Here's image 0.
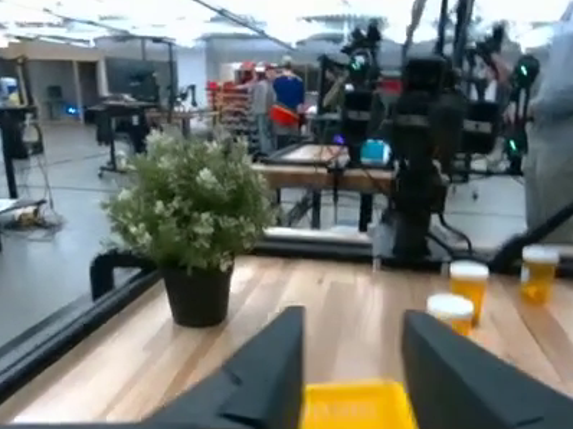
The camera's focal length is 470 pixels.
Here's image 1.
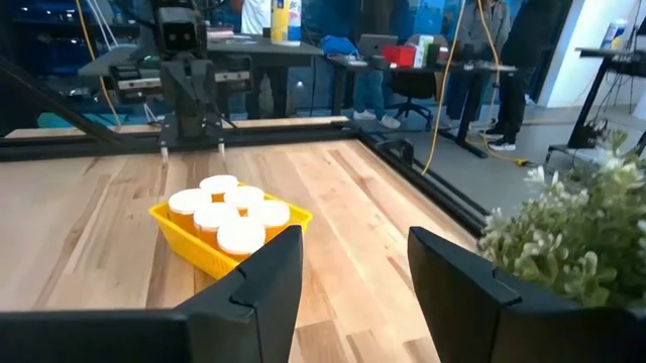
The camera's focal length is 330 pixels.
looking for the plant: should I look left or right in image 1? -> Right
